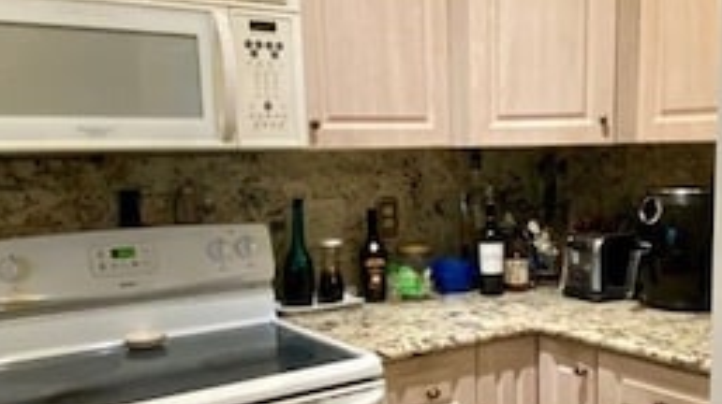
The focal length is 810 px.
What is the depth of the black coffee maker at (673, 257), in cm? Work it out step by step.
Endpoints: (677, 186), (671, 310)
Real size ≈ 31.8 cm
Size in pixels = sqrt((677 - 671)^2 + (310 - 186)^2) = 124 px
Distance = focal length * real size / size in pixels = 810 * 31.8 / 124 = 207.7 cm
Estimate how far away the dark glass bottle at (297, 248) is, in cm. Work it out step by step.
Endpoints: (297, 197), (296, 306)
Real size ≈ 30.5 cm
Size in pixels = sqrt((297 - 296)^2 + (306 - 197)^2) = 109 px
Distance = focal length * real size / size in pixels = 810 * 30.5 / 109 = 226.7 cm
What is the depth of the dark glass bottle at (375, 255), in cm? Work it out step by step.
Endpoints: (374, 207), (373, 303)
Real size ≈ 28.0 cm
Size in pixels = sqrt((374 - 373)^2 + (303 - 207)^2) = 96 px
Distance = focal length * real size / size in pixels = 810 * 28.0 / 96 = 236.2 cm
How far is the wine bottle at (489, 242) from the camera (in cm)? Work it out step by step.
Endpoints: (491, 201), (490, 295)
Real size ≈ 28.6 cm
Size in pixels = sqrt((491 - 490)^2 + (295 - 201)^2) = 94 px
Distance = focal length * real size / size in pixels = 810 * 28.6 / 94 = 246.4 cm
